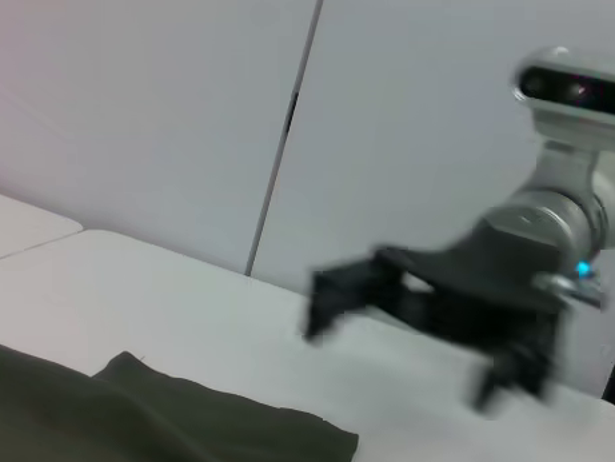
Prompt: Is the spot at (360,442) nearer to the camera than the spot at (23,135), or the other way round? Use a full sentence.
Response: In the depth comparison of the spot at (23,135) and the spot at (360,442), the closer one is the spot at (360,442).

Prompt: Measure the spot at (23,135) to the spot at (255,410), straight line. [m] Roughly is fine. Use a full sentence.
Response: The Euclidean distance from the spot at (23,135) to the spot at (255,410) measures 0.49 m.

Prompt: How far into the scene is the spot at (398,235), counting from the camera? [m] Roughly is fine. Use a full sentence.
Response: The distance from the camera to the spot at (398,235) is 0.83 m.

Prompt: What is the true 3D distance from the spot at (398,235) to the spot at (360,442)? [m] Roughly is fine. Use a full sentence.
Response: The actual distance between the spot at (398,235) and the spot at (360,442) is close to 0.30 m.

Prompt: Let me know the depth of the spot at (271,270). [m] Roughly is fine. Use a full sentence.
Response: From where the picture was taken, the spot at (271,270) is about 0.86 m away.

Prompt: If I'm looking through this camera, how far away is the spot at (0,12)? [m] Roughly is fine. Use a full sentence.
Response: The camera sees the spot at (0,12) at a depth of 0.87 m.

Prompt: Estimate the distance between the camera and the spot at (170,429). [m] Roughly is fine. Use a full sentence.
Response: In camera coordinates, the spot at (170,429) has a depth of 0.49 m.

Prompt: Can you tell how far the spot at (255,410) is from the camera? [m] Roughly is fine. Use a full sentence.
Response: The z-distance from the camera to the spot at (255,410) is 0.56 m.

